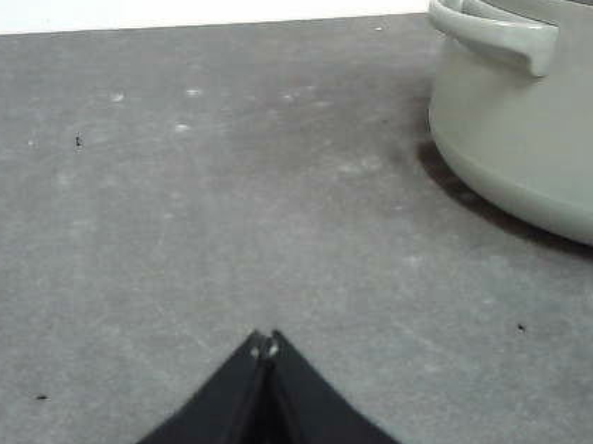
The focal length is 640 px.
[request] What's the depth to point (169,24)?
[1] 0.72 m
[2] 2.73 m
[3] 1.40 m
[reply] [1] 0.72 m
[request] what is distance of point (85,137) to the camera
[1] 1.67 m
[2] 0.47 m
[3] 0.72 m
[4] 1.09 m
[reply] [2] 0.47 m
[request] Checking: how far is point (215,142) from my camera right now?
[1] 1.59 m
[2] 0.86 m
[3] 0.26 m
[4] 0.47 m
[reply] [4] 0.47 m
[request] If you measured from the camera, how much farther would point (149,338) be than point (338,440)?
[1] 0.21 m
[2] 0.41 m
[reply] [1] 0.21 m
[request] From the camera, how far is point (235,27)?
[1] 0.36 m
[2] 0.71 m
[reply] [2] 0.71 m
